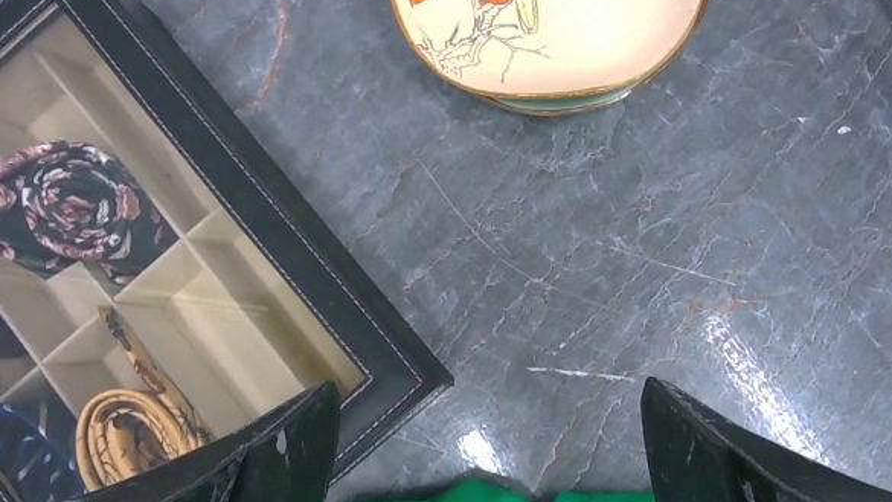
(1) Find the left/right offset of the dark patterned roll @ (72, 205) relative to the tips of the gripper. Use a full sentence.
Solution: Measured sideways from the fingers, the position of the dark patterned roll @ (72, 205) is 0.243 meters left.
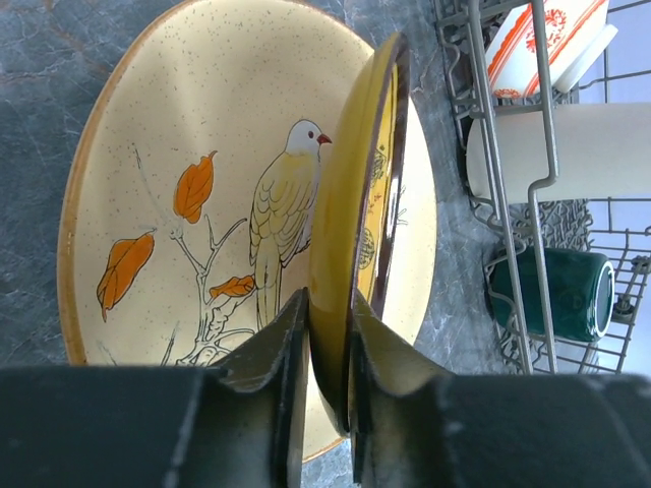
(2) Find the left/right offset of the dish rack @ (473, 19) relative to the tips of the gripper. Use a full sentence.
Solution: Measured sideways from the fingers, the position of the dish rack @ (473, 19) is 0.082 meters right.
